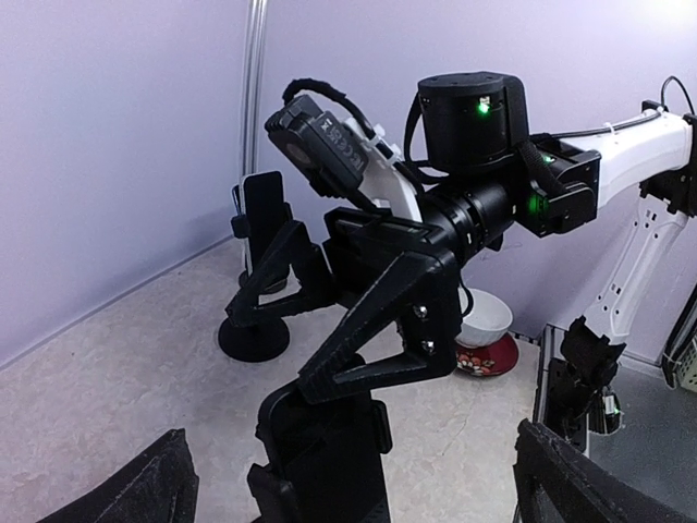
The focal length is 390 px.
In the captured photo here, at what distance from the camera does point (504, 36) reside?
538mm

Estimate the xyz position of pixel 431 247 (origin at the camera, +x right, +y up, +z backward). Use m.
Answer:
(0.037, 0.007, -0.173)

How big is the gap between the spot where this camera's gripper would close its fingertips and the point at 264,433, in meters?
0.070

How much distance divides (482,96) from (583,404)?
48.1 centimetres

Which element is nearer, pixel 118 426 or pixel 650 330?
pixel 118 426

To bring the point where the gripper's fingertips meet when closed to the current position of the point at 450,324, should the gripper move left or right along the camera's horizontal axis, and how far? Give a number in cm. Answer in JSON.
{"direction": "right", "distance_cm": 4.6}

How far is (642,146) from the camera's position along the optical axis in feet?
0.857

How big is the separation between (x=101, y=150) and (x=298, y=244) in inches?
19.60

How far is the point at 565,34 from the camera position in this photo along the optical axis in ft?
1.600

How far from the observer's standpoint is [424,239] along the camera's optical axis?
0.607ft

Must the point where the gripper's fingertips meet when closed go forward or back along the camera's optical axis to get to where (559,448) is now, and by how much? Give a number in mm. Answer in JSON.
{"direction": "back", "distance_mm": 21}

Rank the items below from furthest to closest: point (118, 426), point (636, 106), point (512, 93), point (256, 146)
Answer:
point (256, 146) > point (636, 106) > point (118, 426) > point (512, 93)

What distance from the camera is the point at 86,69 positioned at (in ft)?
1.454

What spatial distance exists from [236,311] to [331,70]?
631 millimetres

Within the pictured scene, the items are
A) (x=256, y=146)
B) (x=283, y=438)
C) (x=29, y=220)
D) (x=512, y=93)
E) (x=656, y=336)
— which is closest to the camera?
(x=283, y=438)

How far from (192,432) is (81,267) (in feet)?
1.192

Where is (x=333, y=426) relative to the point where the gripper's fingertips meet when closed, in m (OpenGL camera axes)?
(-0.009, -0.029, -0.082)

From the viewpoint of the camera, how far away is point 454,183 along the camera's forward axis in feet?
0.811

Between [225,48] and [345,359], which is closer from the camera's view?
[345,359]

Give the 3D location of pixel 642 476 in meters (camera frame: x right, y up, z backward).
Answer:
(0.417, -0.306, -0.376)

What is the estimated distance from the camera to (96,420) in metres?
0.392

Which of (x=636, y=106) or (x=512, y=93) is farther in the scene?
(x=636, y=106)

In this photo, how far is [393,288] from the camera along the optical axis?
167 mm

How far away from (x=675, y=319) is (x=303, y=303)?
0.740 metres

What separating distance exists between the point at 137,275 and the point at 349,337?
0.662m

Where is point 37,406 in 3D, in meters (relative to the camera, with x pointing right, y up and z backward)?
(-0.426, -0.197, -0.377)

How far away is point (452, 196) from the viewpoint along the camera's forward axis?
238 millimetres
